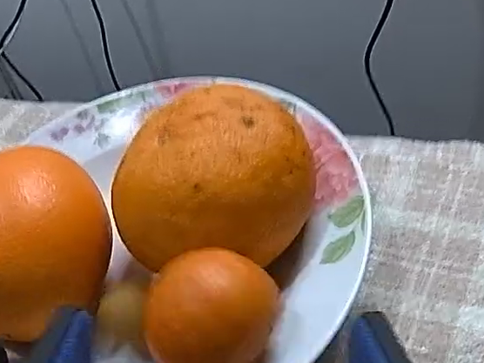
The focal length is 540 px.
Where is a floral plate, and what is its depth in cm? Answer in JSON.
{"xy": [343, 244], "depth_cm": 17.1}
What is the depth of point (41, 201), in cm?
17.3
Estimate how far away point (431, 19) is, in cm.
33.9
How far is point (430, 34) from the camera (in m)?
0.35
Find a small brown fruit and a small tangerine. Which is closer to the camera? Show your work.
Small brown fruit: at (123, 313), depth ≈ 18.6 cm
Small tangerine: at (210, 318), depth ≈ 13.7 cm
Comparison: 13.7 < 18.6
Closer: small tangerine
